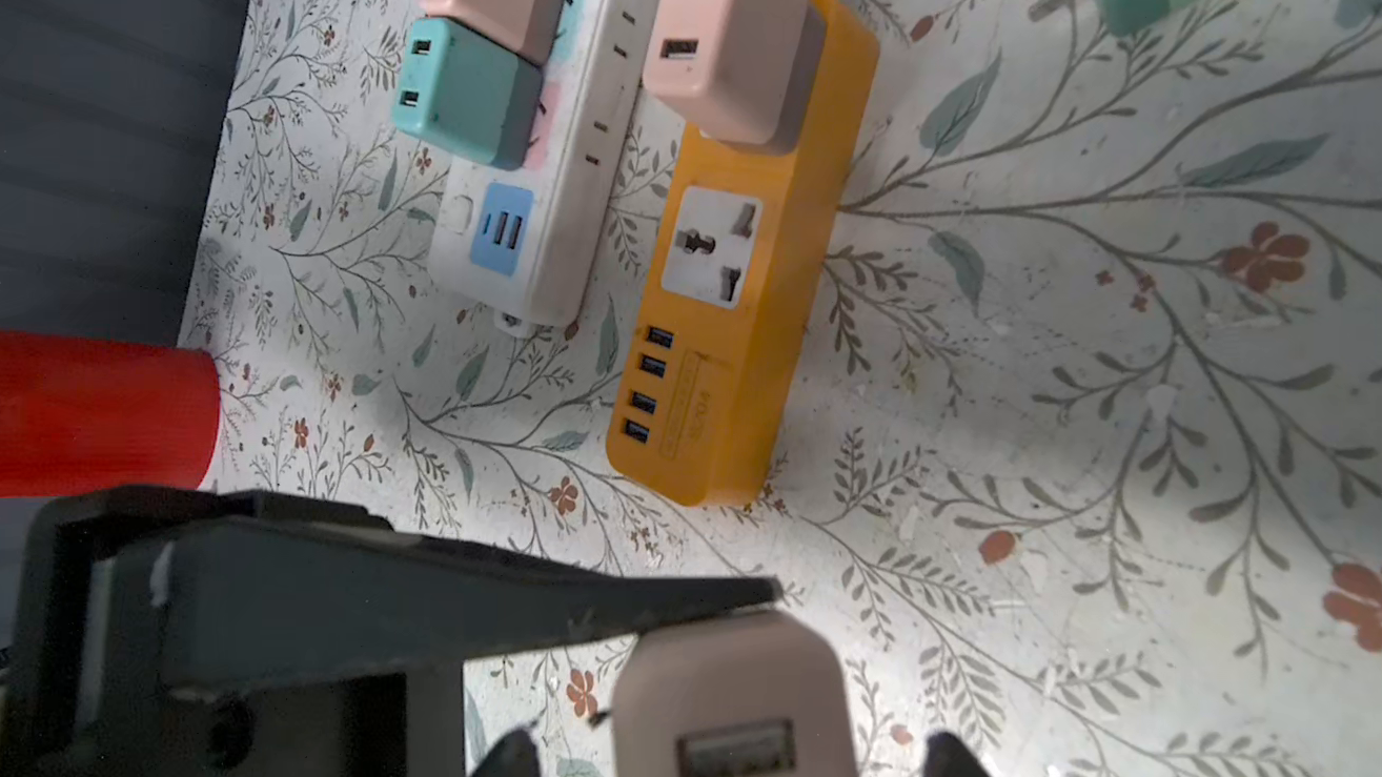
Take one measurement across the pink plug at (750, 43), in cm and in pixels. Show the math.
True size ≈ 5.0 cm
Edges: (655, 17), (819, 62)
Size in pixels = sqrt((819 - 655)^2 + (62 - 17)^2) = 170 px
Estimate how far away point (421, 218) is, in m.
0.39
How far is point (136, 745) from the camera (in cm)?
8.8
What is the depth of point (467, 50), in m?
0.26
